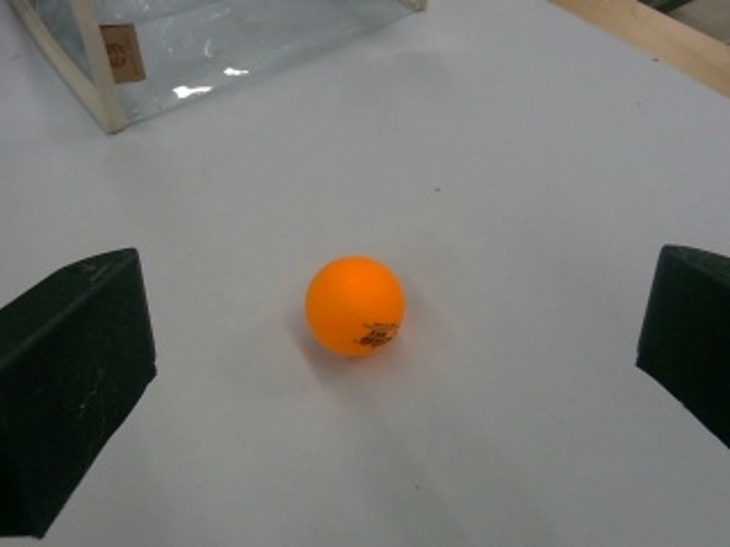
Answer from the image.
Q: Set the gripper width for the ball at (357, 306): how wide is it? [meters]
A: 0.039 meters
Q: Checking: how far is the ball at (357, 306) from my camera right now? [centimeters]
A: Estimated at 18.6 centimeters.
